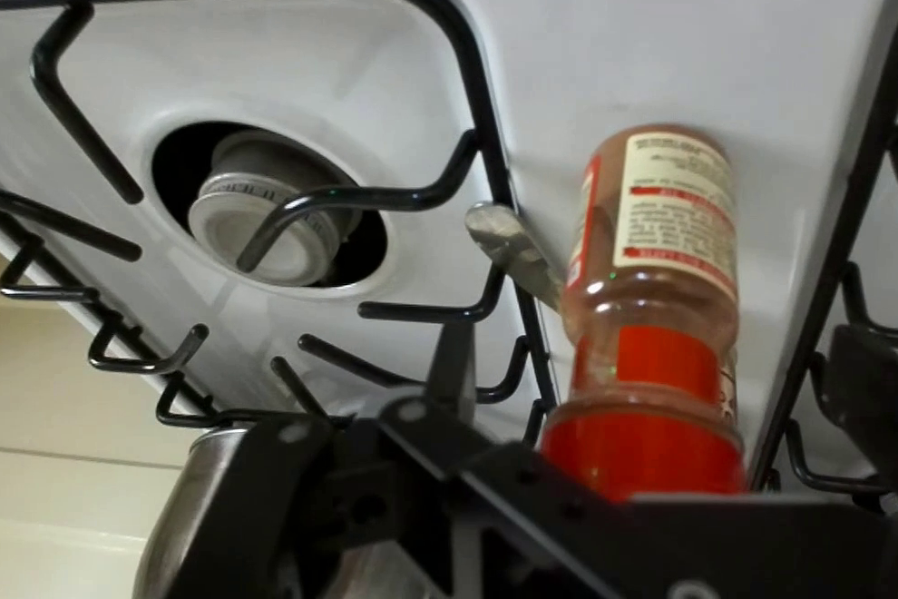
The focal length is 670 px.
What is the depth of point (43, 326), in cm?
115.5
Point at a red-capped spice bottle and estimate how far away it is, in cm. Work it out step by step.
Pixel: (653, 282)
Opposite edges: (561, 315), (737, 308)
Size in pixels = √((737 - 561)² + (315 - 308)²) = 176 px
Actual size ≈ 4.2 cm
Depth = focal length × actual size / size in pixels = 670 × 4.2 / 176 = 16.0 cm
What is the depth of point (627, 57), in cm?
17.3
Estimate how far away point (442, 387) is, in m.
0.125
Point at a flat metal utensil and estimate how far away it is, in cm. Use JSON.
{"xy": [518, 250], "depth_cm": 23.3}
